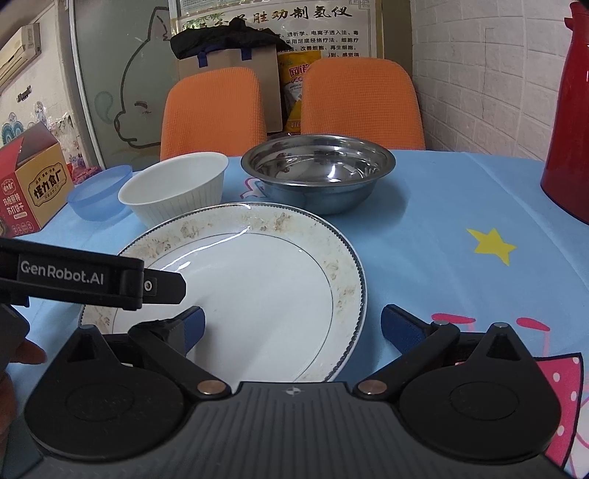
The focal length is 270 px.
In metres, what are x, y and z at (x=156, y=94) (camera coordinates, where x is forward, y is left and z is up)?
(1.108, 0.699, 0.736)

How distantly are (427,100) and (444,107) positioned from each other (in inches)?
5.82

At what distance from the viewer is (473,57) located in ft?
1.615

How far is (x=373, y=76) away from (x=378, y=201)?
61.9 centimetres

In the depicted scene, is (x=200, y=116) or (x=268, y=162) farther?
(x=200, y=116)

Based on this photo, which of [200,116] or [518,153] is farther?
[200,116]

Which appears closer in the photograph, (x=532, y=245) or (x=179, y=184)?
(x=532, y=245)

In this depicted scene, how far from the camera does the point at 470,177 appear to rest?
280 mm

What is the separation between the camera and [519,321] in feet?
0.408

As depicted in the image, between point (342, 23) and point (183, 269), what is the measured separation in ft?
3.852

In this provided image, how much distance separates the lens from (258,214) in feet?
0.663

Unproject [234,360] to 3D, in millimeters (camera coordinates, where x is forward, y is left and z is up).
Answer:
(131, 32, -62)

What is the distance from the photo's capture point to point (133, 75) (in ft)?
3.395

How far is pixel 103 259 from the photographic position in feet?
0.244

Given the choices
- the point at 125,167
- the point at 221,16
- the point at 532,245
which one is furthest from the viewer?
the point at 221,16

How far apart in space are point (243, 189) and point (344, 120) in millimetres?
543

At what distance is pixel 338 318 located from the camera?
128 millimetres

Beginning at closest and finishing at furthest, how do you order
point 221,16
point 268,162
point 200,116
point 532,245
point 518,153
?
point 532,245 < point 268,162 < point 518,153 < point 200,116 < point 221,16

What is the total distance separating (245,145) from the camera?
0.714 metres

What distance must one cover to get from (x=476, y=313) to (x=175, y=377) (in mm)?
161

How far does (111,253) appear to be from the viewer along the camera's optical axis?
22.1 centimetres

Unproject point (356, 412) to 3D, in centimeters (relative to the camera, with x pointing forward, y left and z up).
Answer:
(4.7, -1.2, -3.5)

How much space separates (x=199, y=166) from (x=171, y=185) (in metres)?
0.038
